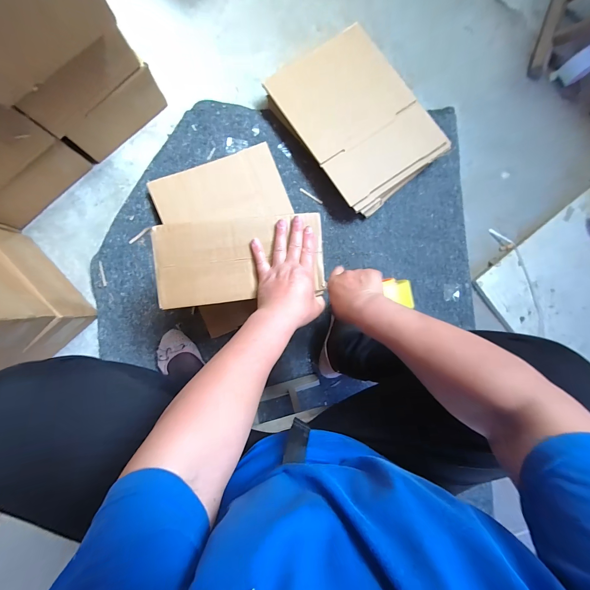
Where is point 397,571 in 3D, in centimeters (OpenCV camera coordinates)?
(6.4, 17.2, 17.2)

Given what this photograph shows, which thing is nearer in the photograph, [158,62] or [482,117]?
[158,62]

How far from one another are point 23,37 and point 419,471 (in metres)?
0.84

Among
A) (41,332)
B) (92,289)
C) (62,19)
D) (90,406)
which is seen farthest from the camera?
(92,289)

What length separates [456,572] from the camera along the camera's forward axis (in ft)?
0.56

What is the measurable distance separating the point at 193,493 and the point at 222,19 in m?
1.04

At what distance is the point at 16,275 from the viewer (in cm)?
53.1

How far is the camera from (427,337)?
0.31m

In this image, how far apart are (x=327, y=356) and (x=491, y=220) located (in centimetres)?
62.1

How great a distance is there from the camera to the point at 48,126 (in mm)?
536

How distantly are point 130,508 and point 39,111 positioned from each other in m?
0.67

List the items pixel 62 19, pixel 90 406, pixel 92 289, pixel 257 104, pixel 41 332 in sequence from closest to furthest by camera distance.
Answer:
1. pixel 90 406
2. pixel 62 19
3. pixel 41 332
4. pixel 92 289
5. pixel 257 104

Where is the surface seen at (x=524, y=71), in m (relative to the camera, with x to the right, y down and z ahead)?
(0.646, -0.628, 0.778)

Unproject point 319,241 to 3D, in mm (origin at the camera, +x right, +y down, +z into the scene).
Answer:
(40, -86, 445)

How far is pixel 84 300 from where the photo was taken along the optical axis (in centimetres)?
65.5

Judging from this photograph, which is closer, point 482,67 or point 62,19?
point 62,19

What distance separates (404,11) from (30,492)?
1254 millimetres

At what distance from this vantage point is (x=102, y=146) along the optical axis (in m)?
0.66

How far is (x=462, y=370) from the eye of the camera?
0.28m

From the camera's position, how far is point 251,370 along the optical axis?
0.30m

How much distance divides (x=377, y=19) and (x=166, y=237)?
0.89 metres

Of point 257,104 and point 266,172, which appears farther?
point 257,104

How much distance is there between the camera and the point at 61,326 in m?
0.57
